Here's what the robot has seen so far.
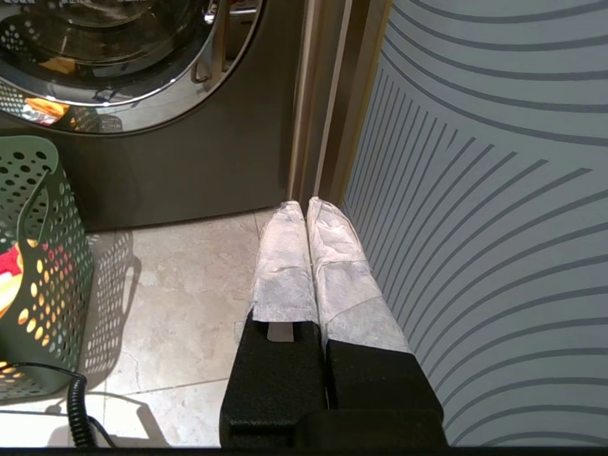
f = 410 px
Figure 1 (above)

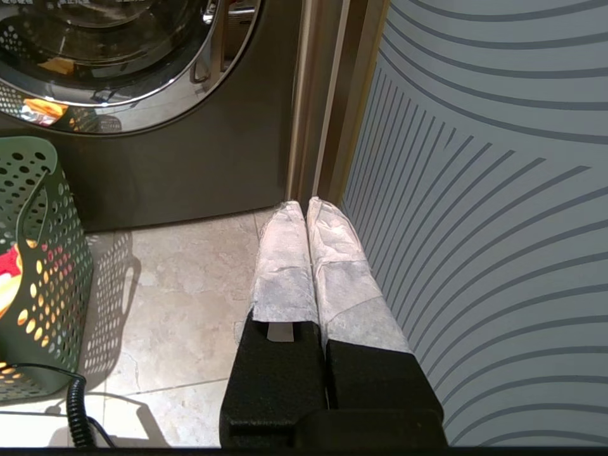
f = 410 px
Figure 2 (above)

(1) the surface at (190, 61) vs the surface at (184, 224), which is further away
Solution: surface at (184, 224)
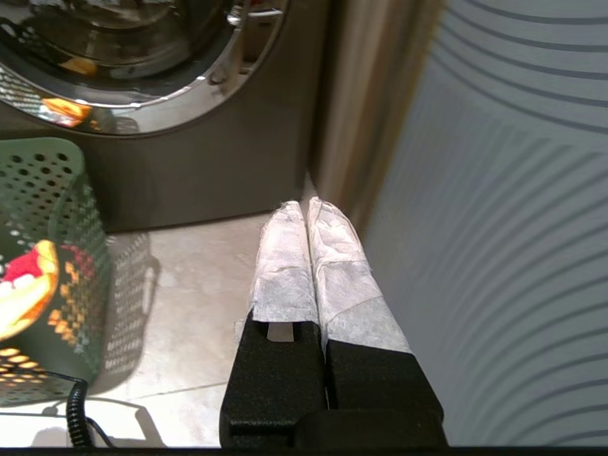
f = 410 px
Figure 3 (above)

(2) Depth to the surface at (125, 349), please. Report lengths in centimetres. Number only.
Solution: 78.0
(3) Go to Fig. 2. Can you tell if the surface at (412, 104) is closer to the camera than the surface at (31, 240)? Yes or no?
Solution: yes
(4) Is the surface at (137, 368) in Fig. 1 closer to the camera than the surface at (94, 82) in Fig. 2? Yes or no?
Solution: no
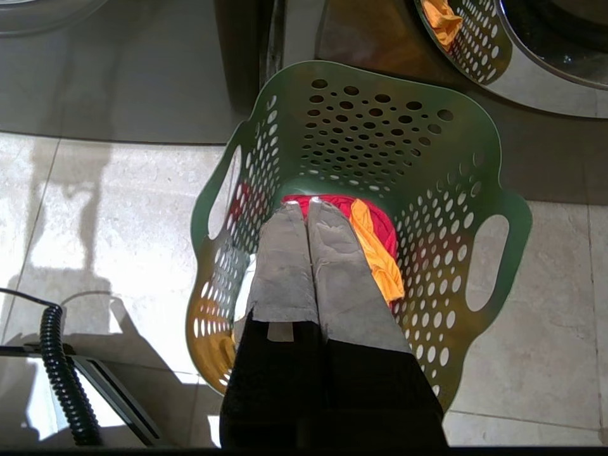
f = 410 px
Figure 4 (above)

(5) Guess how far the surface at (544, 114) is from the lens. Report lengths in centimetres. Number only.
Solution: 52.3
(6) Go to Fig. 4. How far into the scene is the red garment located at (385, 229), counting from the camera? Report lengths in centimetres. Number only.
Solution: 65.3
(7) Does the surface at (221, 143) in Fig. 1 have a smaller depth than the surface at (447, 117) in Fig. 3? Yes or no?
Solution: no
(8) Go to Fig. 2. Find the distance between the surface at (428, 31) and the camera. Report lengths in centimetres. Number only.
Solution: 27.5
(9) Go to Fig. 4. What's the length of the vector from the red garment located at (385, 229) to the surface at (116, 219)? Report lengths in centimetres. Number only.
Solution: 47.4
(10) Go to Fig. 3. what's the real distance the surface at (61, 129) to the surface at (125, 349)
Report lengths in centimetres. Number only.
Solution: 42.9
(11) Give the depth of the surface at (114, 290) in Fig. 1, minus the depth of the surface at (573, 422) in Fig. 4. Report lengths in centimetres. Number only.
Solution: 14.8
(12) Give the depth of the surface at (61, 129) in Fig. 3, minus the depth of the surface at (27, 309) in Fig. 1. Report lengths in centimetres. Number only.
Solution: 12.1
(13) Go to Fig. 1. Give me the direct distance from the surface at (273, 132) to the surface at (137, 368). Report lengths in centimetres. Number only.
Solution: 53.9
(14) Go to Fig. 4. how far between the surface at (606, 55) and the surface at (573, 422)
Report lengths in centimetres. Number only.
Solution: 58.6
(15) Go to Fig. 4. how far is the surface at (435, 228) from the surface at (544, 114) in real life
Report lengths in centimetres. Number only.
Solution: 19.0
